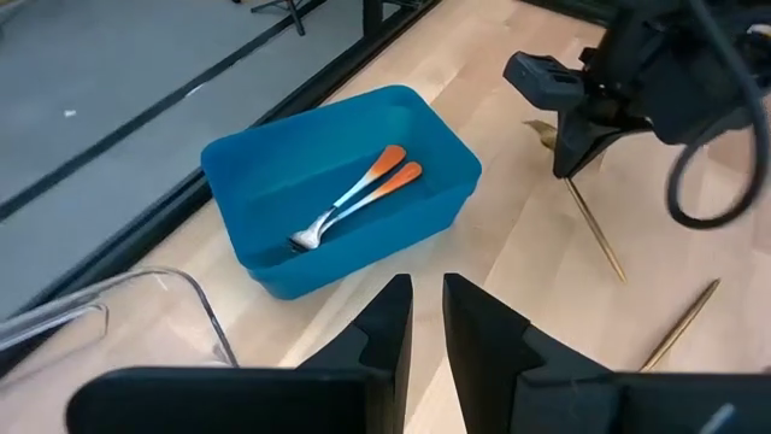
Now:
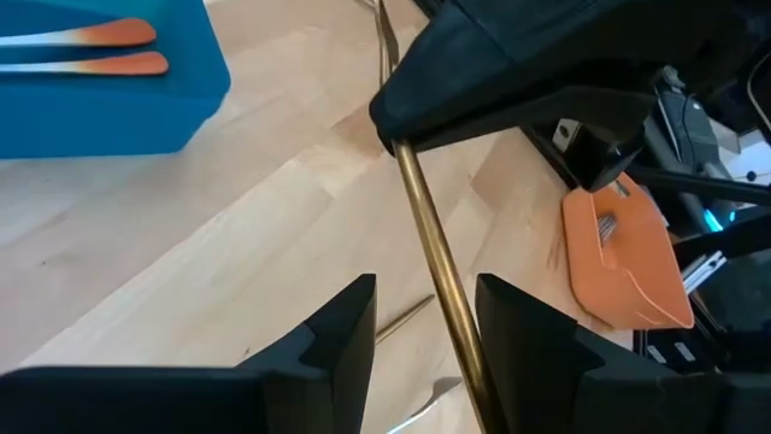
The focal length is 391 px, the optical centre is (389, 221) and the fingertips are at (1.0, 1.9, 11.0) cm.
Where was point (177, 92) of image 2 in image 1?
[436, 186]
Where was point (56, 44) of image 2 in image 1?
[363, 186]
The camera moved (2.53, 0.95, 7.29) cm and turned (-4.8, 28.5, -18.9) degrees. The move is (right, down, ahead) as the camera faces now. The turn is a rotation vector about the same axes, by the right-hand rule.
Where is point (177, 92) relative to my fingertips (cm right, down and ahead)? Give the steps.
Match in image 1: (436, 186)
Lens distortion: small
Corrected for the turn = (436, 186) rotated by (4.8, -28.5, 18.9) degrees = (253, 134)
Disparity in x = 253 - 177 = 76 px
Pixels from centre = 253 - 389 = -136 px
Depth = (focal length · move right - pixels from centre · move ahead) / disparity = (391 · 2.53 - (-136) · 7.29) / 76 = (989.23 - (-991.44)) / 76 = 1980.67 / 76 = 26.1 cm
Right of the camera ≈ -14.3 cm
Down from the camera ≈ -8.7 cm
From the fingertips = (right, down, depth) - fingertips = (-14.3, -8.7, 26.1) - (1.0, 1.9, 11.0) = (-15.3, -10.6, 15.1) cm
Would closing now pinch that exact spot? no
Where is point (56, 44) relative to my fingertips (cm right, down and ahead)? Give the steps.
Match in image 1: (363, 186)
Lens distortion: small
Corrected for the turn = (363, 186) rotated by (4.8, -28.5, 18.9) degrees = (167, 100)
Disparity in x = 167 - 56 = 111 px
Pixels from centre = 167 - 389 = -222 px
Depth = (focal length · move right - pixels from centre · move ahead) / disparity = (391 · 2.53 - (-222) · 7.29) / 111 = (989.23 - (-1618.38)) / 111 = 2607.61 / 111 = 23.5 cm
Right of the camera ≈ -20.3 cm
Down from the camera ≈ -10.8 cm
From the fingertips = (right, down, depth) - fingertips = (-20.3, -10.8, 23.5) - (1.0, 1.9, 11.0) = (-21.3, -12.7, 12.5) cm
Would closing now pinch that exact spot? no
